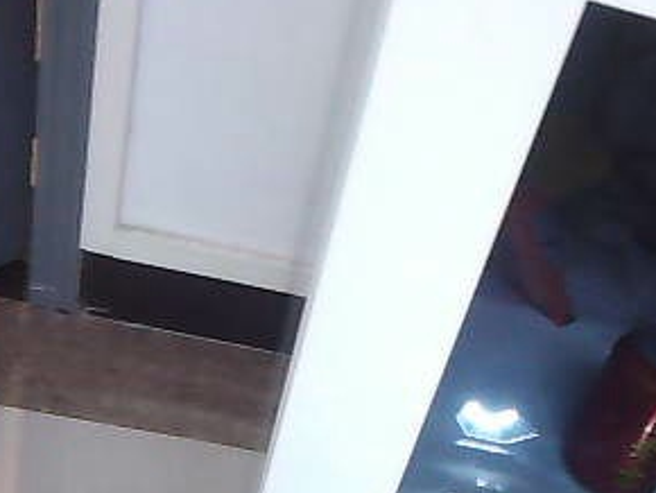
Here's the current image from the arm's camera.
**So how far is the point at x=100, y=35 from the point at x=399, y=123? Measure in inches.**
It comes to 30.0 in.

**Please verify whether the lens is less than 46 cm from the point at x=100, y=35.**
no

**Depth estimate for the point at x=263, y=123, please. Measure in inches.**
Roughly 45.8 in.

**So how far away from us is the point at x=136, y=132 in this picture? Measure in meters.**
I'd say 1.186 m.

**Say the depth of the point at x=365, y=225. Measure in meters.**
It's 0.452 m away.

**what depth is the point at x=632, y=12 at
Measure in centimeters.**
Around 39.8 cm.

